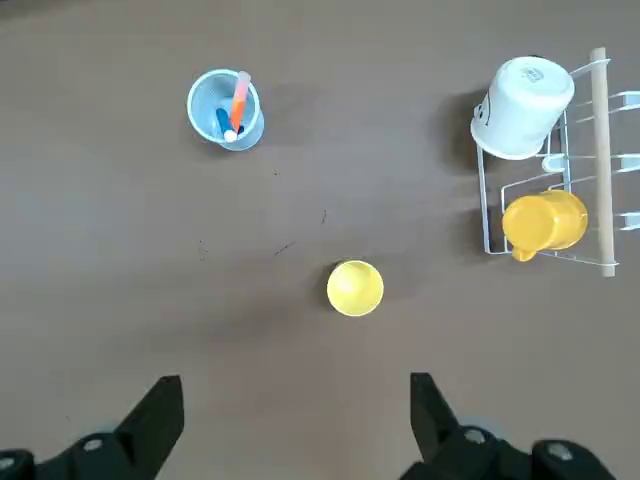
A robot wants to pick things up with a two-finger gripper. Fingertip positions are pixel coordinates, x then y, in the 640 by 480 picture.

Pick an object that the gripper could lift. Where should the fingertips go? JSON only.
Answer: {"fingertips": [[324, 296], [381, 270]]}

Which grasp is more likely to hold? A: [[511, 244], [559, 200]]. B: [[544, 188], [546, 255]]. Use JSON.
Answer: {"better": "B", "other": "slips"}

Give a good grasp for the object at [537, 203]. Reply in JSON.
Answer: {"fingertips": [[548, 254], [549, 188]]}

